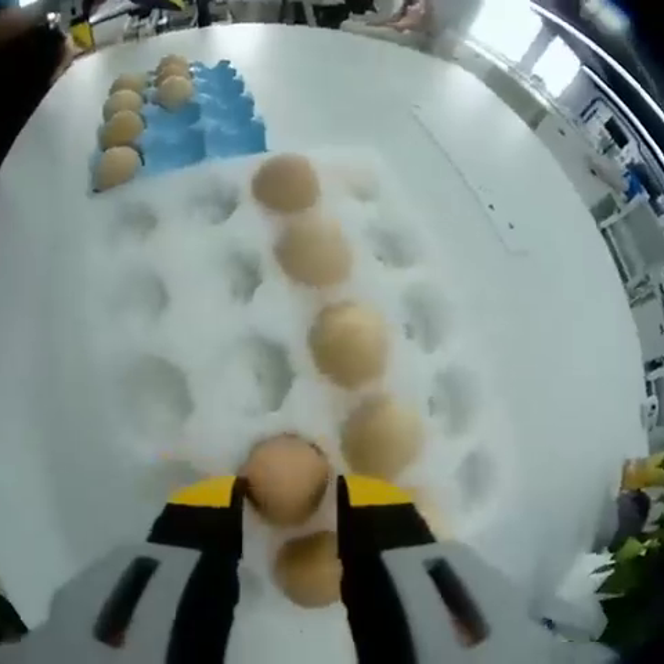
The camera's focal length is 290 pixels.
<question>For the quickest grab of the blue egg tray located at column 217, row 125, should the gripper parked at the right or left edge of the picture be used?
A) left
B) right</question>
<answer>A) left</answer>
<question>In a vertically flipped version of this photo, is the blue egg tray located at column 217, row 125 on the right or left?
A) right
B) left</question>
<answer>B) left</answer>
